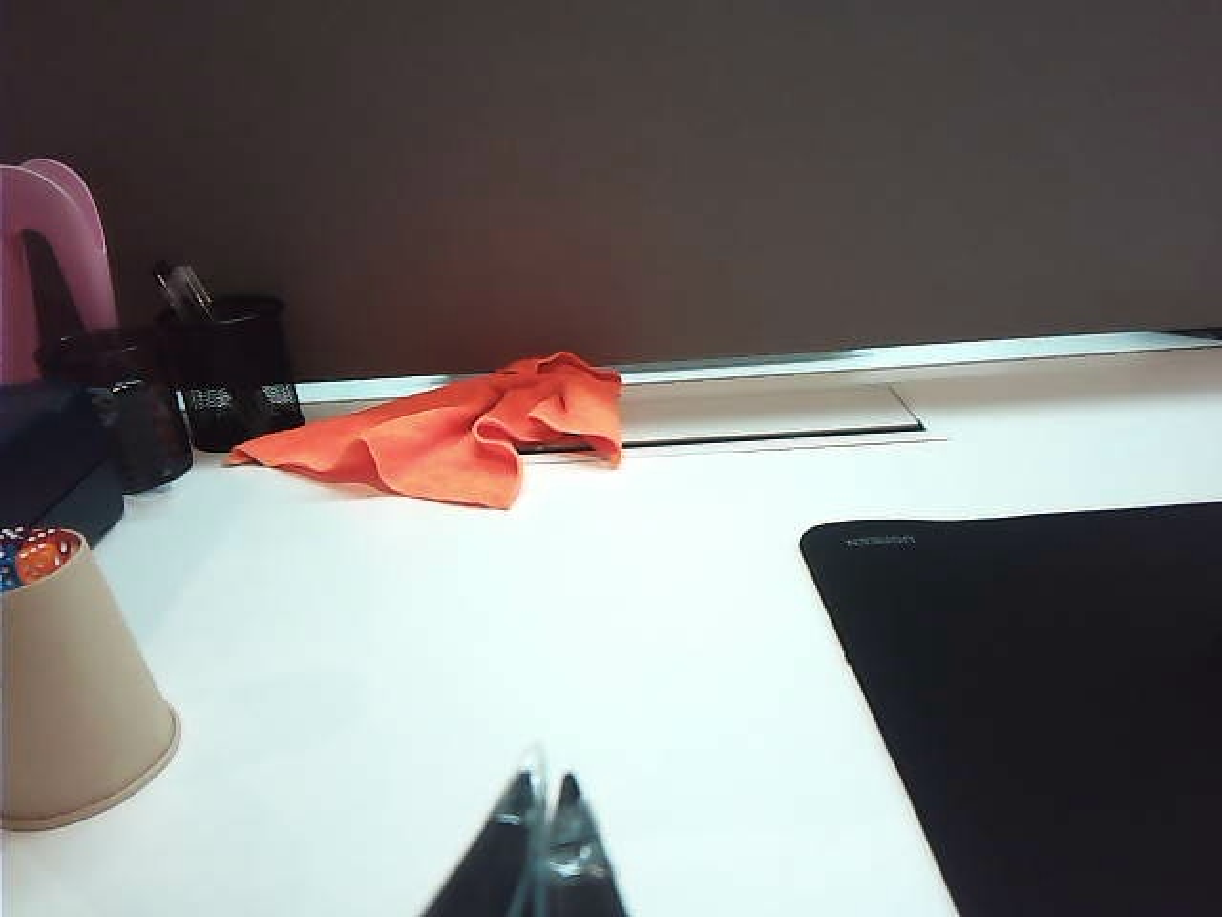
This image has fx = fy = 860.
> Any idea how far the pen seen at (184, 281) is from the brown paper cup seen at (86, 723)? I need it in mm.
They're about 403 mm apart.
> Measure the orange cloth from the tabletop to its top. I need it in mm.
It stands 33 mm high.
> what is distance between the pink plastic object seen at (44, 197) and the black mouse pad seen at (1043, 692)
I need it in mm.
That's roughly 629 mm.
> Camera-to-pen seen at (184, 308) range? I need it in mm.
Its depth is about 633 mm.
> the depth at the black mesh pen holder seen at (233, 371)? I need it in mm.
Somewhere near 627 mm.
